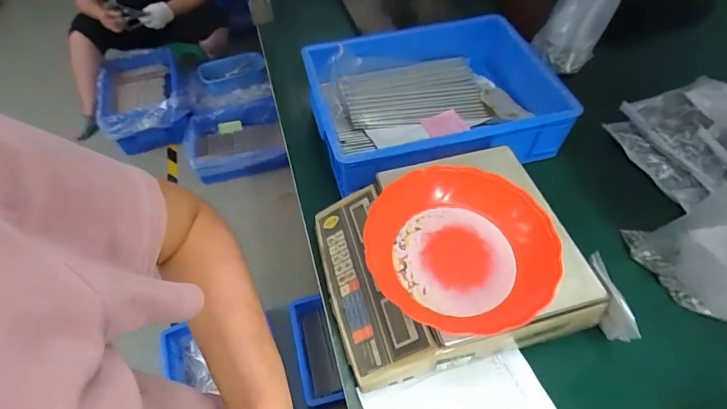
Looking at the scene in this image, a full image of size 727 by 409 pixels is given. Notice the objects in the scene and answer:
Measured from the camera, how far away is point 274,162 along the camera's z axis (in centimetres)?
149.7

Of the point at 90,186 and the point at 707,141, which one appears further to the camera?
the point at 707,141

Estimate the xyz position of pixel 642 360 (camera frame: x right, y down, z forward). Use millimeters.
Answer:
(389, 217, 575)

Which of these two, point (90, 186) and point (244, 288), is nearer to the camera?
point (90, 186)

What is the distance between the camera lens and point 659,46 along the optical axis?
0.89 m

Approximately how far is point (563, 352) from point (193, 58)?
156.5 centimetres

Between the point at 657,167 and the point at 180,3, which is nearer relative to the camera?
the point at 657,167

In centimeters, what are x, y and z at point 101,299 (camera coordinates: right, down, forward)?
(-11.8, 4.3, 18.6)

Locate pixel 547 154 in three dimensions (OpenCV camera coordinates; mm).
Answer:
(320, -87, 715)

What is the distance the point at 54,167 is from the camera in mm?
197

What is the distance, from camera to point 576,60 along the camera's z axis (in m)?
0.81

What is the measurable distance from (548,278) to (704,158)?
406 mm

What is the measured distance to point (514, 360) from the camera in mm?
533

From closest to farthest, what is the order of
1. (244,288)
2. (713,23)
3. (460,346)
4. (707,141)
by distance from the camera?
1. (244,288)
2. (460,346)
3. (707,141)
4. (713,23)

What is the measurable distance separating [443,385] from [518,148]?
392 mm

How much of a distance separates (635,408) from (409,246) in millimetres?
390

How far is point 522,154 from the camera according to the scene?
0.70m

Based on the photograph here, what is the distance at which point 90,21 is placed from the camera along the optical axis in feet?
4.39

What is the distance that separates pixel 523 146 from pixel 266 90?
42.95 inches

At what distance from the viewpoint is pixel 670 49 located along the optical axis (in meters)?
0.87

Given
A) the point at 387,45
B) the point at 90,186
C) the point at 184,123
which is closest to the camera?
the point at 90,186

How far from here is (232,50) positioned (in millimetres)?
1542

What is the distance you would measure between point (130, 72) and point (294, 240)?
838mm
